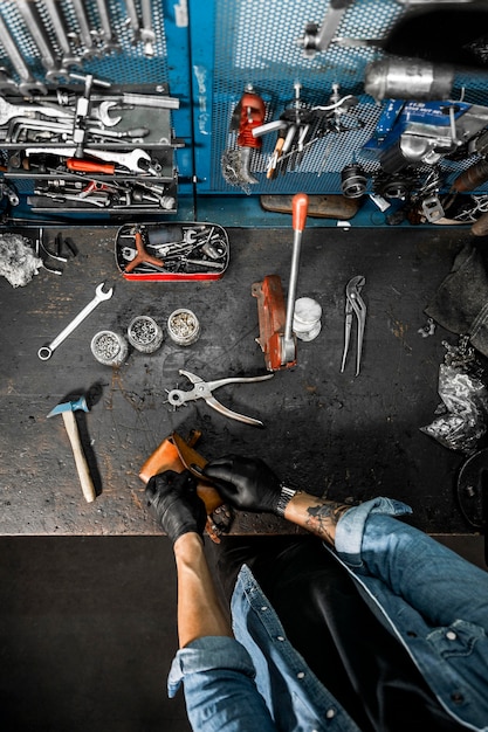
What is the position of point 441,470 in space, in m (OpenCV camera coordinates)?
(0.67, 0.36, 1.83)

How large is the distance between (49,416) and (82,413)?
0.11 metres

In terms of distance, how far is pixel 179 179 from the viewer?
1.91 metres

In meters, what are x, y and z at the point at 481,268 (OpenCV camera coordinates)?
(0.84, -0.34, 1.90)

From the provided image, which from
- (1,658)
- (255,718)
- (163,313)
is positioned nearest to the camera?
(255,718)

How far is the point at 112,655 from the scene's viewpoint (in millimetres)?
2691

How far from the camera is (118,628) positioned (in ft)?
8.87

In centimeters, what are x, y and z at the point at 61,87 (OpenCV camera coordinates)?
(-47, -71, 138)

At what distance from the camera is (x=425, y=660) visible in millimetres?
1130

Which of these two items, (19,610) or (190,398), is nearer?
(190,398)

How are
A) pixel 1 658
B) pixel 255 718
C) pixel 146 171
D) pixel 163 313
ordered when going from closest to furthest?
pixel 255 718, pixel 146 171, pixel 163 313, pixel 1 658

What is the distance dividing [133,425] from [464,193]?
1469 mm

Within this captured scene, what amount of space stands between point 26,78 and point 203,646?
1.46m

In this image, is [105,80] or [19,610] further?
[19,610]

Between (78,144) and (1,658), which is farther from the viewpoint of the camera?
(1,658)

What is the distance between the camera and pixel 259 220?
205cm

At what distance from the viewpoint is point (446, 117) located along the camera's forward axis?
1.39 metres

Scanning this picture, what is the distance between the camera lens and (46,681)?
2.66 metres

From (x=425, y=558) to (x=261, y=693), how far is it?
540 mm

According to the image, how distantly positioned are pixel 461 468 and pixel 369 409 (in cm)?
36

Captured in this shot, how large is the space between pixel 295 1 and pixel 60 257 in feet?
3.67

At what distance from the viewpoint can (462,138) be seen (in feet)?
4.79

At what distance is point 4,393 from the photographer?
5.92 ft
